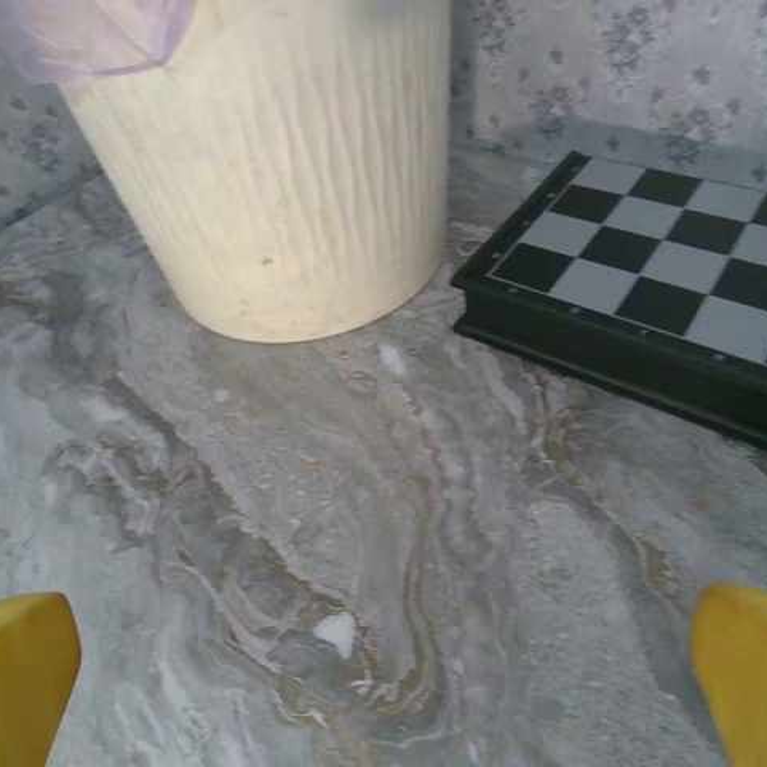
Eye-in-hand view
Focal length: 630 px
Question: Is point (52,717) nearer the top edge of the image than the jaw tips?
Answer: No.

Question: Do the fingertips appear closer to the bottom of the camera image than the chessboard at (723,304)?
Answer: Yes.

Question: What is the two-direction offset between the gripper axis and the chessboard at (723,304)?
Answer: Go 192 millimetres to the right and 35 millimetres down.

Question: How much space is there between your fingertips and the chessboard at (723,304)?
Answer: I estimate 326 millimetres.

